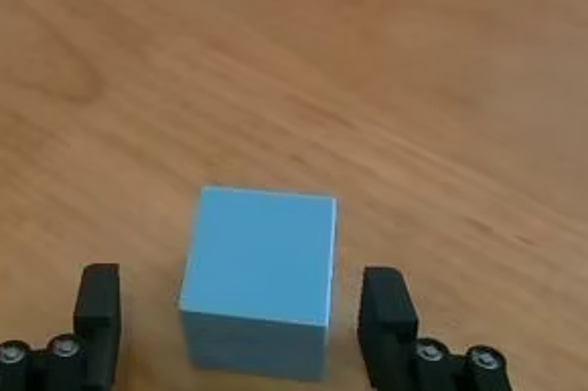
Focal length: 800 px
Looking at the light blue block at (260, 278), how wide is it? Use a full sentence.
A gripper closing on the light blue block at (260, 278) needs an opening of about 3.0 cm.
